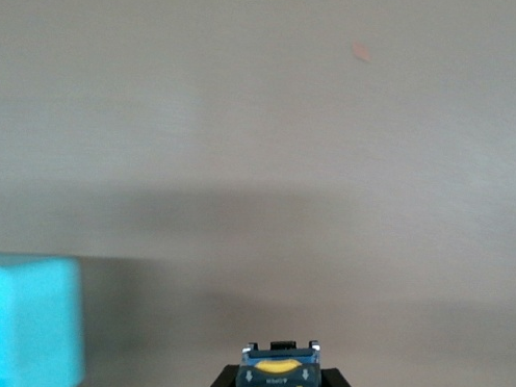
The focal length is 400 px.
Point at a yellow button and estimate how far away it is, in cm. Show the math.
Pixel: (267, 365)
Edges: (256, 367), (300, 366)
Size in pixels = √((300 - 256)² + (367 - 366)²) = 44 px
Physical size ≈ 1.4 cm
Distance from the camera = focal length × physical size / size in pixels = 400 × 1.4 / 44 = 12.7 cm
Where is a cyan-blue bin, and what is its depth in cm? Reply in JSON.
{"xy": [27, 297], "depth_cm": 23.4}
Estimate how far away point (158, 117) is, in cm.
26.6
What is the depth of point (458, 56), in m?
0.255
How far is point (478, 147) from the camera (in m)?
0.261
